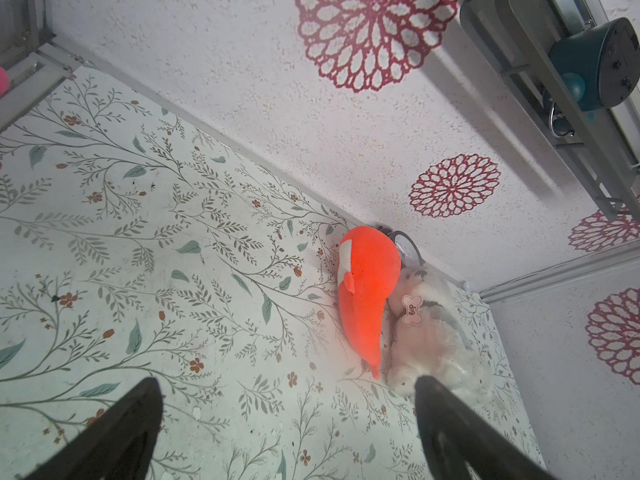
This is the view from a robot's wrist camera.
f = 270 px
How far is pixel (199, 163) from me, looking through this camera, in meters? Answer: 0.406 m.
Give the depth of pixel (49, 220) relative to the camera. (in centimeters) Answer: 25.4 cm.
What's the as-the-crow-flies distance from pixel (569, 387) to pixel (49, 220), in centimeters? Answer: 106.6 cm.
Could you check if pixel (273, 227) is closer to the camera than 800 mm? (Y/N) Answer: Y.
